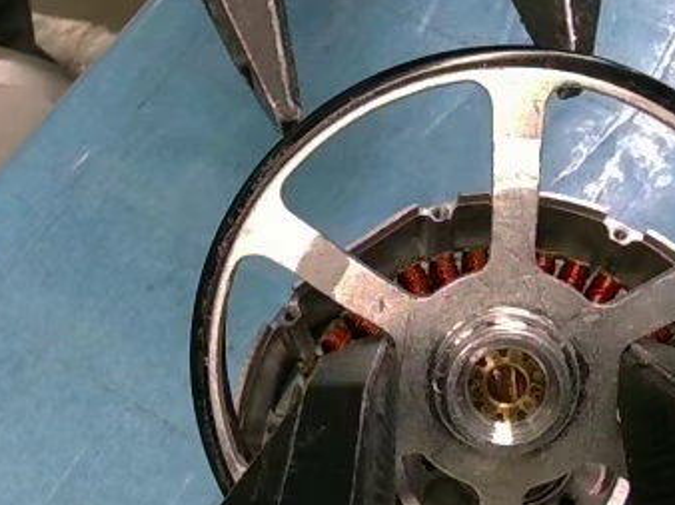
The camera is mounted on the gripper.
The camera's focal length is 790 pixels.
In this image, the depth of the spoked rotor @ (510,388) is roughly 10 cm.
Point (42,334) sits 18 cm from the camera.
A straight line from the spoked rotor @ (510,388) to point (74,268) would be 12 cm long.
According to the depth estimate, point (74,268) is 19 cm from the camera.
